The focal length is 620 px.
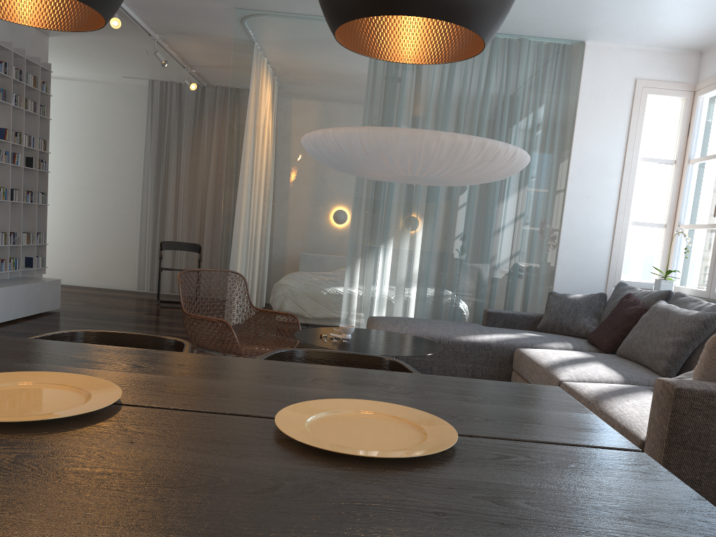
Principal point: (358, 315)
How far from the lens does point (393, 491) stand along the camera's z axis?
94cm

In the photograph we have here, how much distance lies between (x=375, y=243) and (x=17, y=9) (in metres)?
4.10

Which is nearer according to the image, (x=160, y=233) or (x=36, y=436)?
(x=36, y=436)

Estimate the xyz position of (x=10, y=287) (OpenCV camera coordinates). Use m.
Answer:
(-3.07, -0.25, 5.46)

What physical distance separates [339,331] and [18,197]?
3943 millimetres

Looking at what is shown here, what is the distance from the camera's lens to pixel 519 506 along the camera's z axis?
0.93 meters

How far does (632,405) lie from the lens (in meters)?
2.70

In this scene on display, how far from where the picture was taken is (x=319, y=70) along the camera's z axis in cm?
508

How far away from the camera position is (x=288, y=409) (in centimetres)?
126

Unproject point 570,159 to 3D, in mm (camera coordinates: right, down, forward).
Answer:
(1772, -1296, 5162)

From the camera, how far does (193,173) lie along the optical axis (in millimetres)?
8065

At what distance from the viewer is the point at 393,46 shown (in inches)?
50.1

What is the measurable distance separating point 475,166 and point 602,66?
7.65 feet

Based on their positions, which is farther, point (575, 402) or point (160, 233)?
point (160, 233)

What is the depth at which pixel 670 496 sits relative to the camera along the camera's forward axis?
1.02 meters

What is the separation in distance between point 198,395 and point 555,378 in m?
2.43

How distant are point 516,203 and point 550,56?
1207mm

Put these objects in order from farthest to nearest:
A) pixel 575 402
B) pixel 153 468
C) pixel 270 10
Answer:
pixel 270 10
pixel 575 402
pixel 153 468

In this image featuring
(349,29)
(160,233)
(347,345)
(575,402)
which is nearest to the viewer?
(349,29)

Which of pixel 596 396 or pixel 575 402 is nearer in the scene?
pixel 575 402

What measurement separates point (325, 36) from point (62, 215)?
522cm

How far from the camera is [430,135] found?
10.8ft

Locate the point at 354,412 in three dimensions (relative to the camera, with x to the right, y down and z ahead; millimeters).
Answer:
(-8, 209, 1320)
